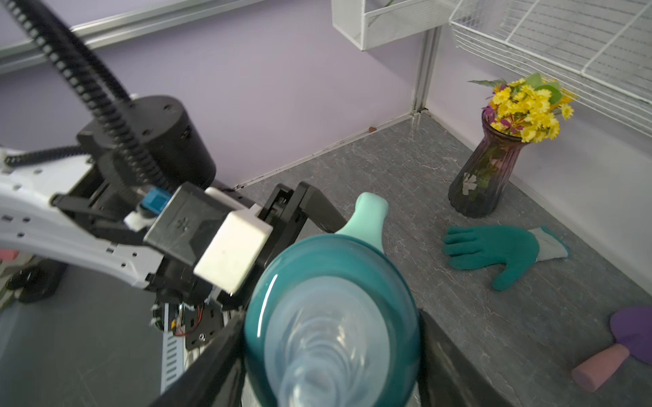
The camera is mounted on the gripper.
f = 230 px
Comparing the spot at (184, 379) and the spot at (243, 256), the smaller distance from the camera belongs to the spot at (184, 379).
Between the spot at (218, 219) and the spot at (576, 131), the more distant from the lens is the spot at (576, 131).
The estimated depth of the spot at (570, 351) from the camera is 362 mm.
The spot at (509, 302) has a depth from the camera of 413 mm.
The depth of the spot at (254, 350) is 80 mm.
The vector from the spot at (184, 379) to the spot at (254, 350) has a length of 22 mm.
